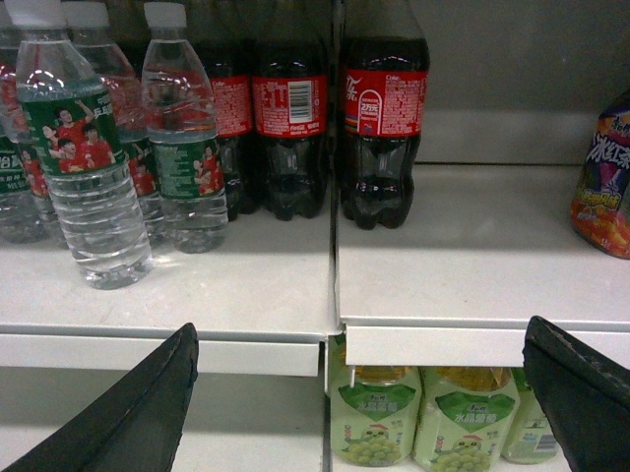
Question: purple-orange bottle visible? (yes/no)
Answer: Yes.

